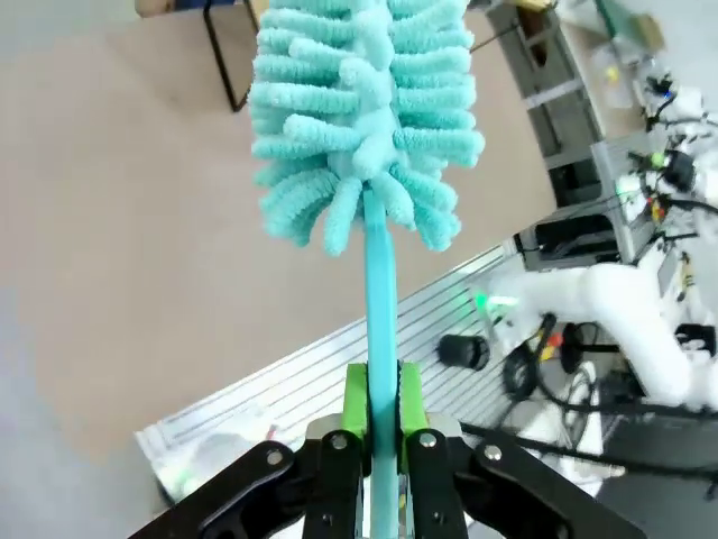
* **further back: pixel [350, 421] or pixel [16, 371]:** Pixel [16, 371]
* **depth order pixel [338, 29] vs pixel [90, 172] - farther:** Pixel [90, 172]
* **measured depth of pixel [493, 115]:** 911 mm
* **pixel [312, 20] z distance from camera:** 112 mm
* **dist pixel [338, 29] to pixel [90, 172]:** 510 mm
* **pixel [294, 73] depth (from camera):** 116 mm
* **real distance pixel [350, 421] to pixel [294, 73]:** 107 mm
